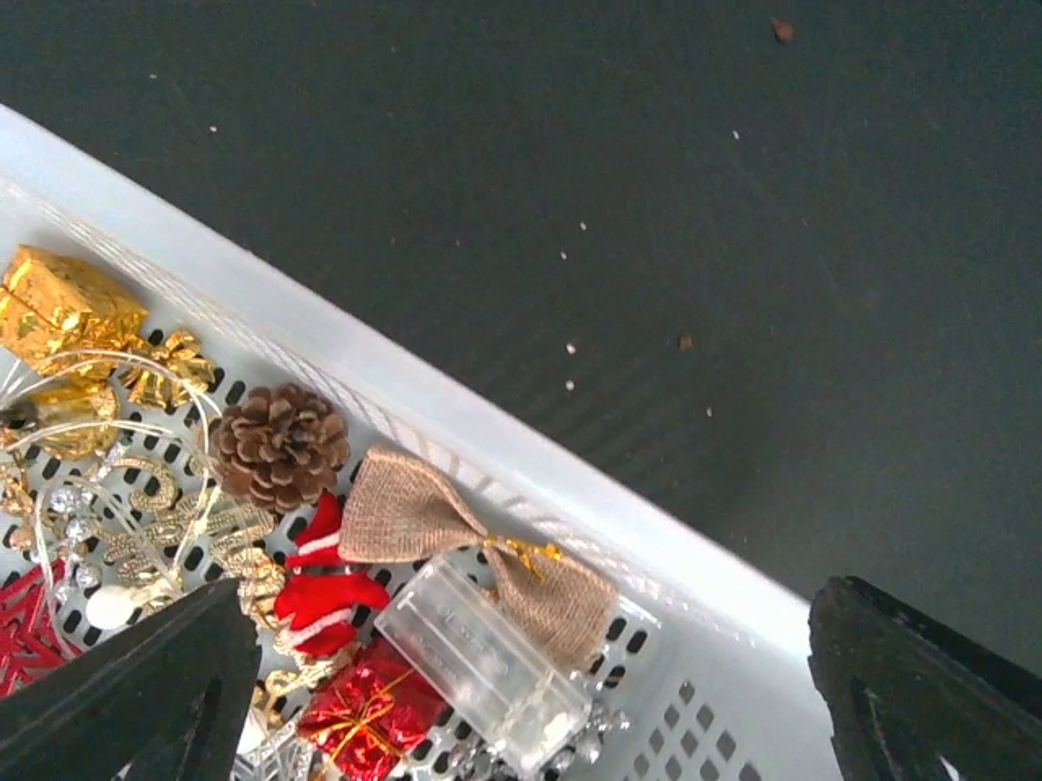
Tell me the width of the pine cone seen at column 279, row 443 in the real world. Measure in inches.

1.7

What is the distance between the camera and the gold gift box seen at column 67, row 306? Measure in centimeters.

21.0

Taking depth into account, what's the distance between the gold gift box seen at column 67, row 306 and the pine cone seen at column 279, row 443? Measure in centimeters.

8.5

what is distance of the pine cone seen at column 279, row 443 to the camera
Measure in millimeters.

207

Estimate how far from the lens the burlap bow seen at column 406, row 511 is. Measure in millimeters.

231

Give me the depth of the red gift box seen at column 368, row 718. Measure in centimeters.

20.3

